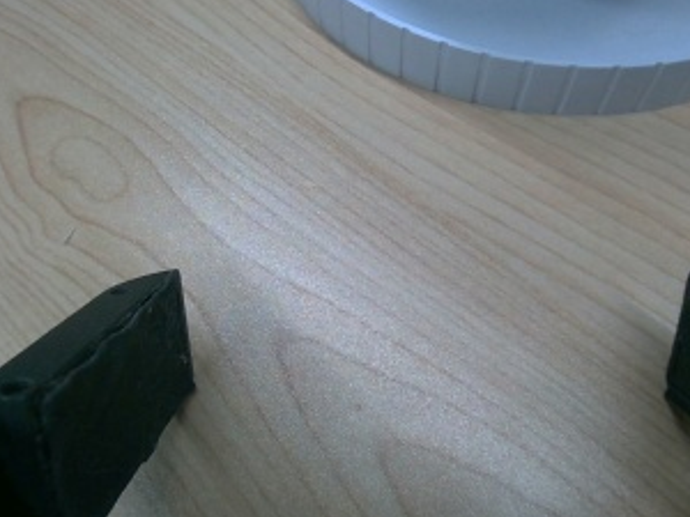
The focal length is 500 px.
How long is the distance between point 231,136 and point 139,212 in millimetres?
28

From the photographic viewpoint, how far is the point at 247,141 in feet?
0.407

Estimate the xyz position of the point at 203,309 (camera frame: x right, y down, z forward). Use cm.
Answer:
(-2.9, 1.0, 10.4)

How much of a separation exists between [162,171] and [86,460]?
2.99 inches

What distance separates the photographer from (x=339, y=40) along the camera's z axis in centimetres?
13.7

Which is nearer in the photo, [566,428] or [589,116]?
[566,428]

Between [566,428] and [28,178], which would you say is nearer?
[566,428]

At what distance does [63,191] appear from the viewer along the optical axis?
0.121 meters

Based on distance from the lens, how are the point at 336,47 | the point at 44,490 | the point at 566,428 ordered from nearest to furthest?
1. the point at 44,490
2. the point at 566,428
3. the point at 336,47

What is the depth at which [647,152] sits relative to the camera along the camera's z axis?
114 millimetres

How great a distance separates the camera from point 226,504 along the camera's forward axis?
87 millimetres

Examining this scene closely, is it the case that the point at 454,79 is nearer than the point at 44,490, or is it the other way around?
the point at 44,490

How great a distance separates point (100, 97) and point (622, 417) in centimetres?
14.2

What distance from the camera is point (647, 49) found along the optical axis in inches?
4.34

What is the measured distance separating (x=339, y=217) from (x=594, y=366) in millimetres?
61

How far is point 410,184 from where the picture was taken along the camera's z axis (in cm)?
11.5

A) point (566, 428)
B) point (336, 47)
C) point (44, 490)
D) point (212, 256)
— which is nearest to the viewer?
point (44, 490)

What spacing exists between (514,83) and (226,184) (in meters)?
0.072

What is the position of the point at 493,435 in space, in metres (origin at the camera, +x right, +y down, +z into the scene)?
(0.027, 0.032, 0.088)

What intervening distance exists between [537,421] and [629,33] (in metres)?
0.093

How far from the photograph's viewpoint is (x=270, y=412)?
0.307 ft

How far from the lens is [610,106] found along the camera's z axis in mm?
117

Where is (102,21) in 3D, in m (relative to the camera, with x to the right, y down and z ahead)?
(-0.069, -0.068, 0.148)
